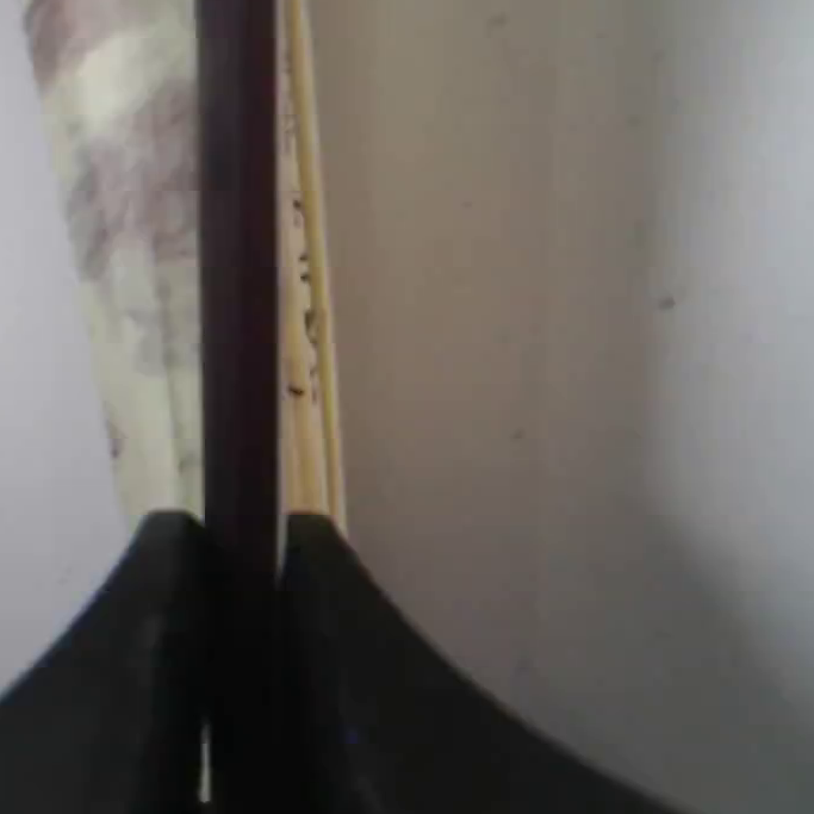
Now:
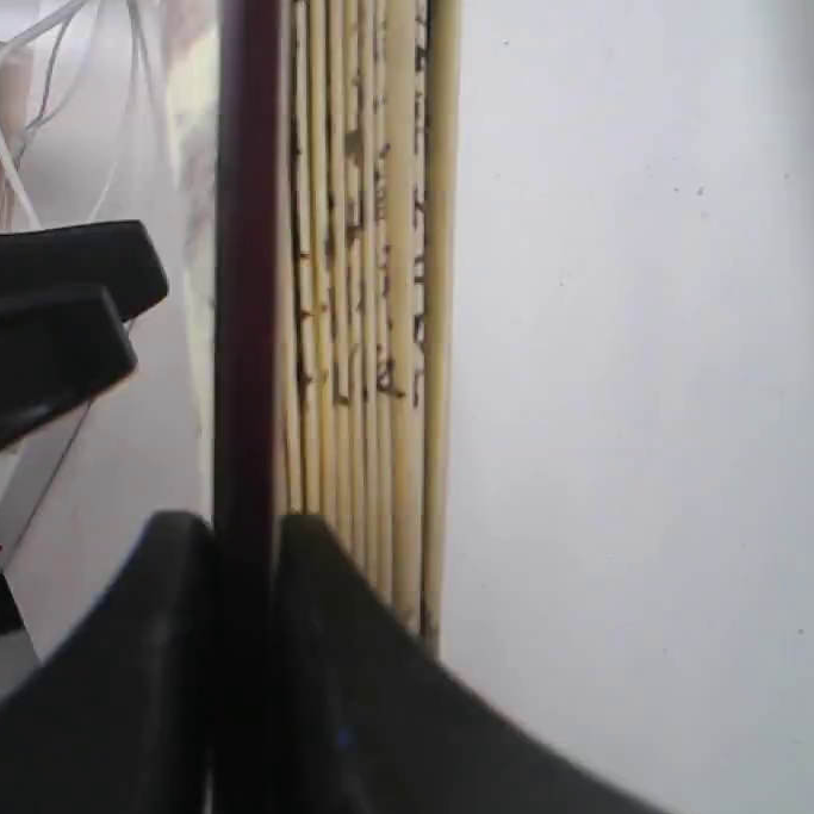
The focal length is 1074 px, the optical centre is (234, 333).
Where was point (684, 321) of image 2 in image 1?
hidden
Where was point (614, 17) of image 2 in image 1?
[56, 230]
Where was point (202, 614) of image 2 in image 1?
on the gripper
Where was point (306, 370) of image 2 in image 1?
moved
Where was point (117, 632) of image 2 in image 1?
on the gripper
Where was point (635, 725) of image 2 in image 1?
out of view
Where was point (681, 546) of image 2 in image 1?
out of view
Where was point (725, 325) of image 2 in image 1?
hidden
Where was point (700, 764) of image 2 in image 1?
out of view
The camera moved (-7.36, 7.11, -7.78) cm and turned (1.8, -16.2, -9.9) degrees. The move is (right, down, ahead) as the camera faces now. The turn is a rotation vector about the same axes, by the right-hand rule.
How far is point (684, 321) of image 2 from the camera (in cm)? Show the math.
Same point in image 1: hidden, so can't triangulate
Estimated depth ≈ 26.1 cm
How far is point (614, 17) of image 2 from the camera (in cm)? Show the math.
Same point in image 1: (56, 230)
Lens distortion: small
Corrected for the turn = (56, 230) rotated by (-1.8, 16.2, 9.9) degrees = (378, 262)
Disparity in y = 262 − 17 = 245 px
Pixels from centre = 262 − 333 = -71 px
Depth = (focal length × move down − pixels from centre × move ahead) / disparity = (1074 × 7.11 − (-71) × (-7.78)) / 245 = (7636.14 − 552.38) / 245 = 7083.76 / 245 = 28.9 cm
